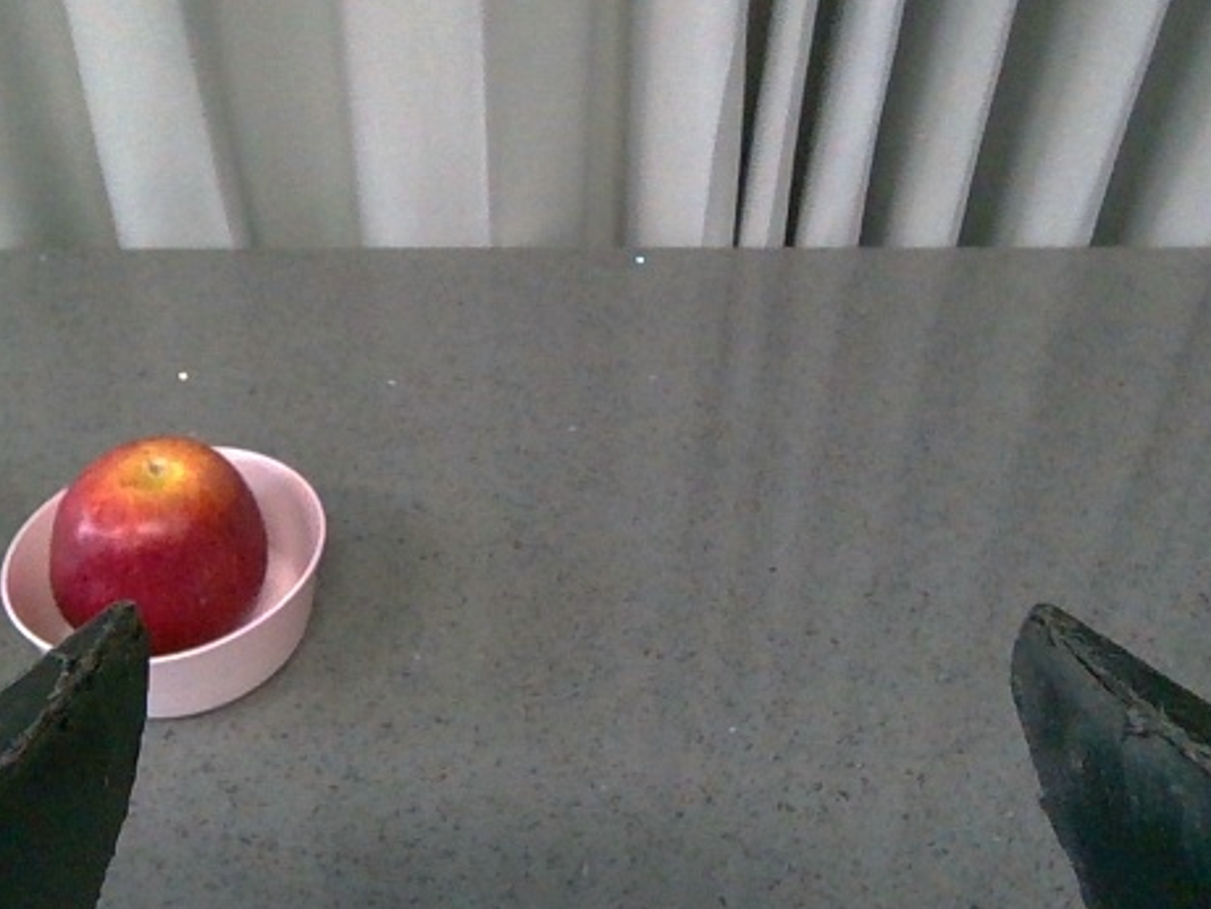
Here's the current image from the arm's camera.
Q: What does the apple measure across?
A: 3.0 inches
